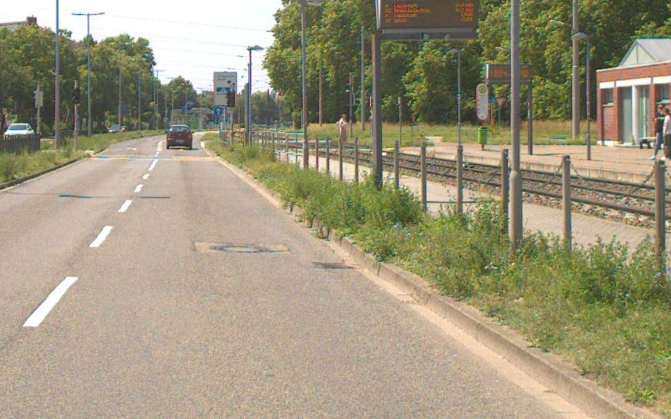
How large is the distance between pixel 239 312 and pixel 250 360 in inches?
86.1

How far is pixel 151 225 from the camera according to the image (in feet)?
62.2

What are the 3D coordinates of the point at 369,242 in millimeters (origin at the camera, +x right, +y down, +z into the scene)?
(389, 374, 14393)

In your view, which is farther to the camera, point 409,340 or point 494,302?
point 494,302

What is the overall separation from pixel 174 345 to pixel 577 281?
3.07 metres

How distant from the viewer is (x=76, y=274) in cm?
1236

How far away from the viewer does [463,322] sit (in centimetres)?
948

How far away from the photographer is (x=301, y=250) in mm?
15386

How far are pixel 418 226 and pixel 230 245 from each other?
286 cm

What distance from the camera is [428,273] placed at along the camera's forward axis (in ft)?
38.7

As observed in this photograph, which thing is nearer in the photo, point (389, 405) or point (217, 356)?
point (389, 405)

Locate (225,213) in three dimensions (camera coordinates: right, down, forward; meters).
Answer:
(-2.05, 0.08, 22.19)

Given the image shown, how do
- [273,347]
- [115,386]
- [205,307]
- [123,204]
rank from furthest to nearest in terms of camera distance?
[123,204]
[205,307]
[273,347]
[115,386]

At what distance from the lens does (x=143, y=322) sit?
380 inches

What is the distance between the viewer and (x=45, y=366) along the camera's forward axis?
756cm

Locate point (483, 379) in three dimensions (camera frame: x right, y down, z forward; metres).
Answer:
(0.90, 0.98, 7.48)

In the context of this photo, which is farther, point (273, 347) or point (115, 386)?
point (273, 347)

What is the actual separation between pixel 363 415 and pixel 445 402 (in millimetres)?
555

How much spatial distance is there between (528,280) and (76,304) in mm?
3841

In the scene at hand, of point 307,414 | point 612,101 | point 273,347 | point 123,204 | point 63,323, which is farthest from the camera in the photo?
point 612,101

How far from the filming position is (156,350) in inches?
327

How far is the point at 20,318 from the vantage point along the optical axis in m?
9.43

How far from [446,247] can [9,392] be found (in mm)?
6523
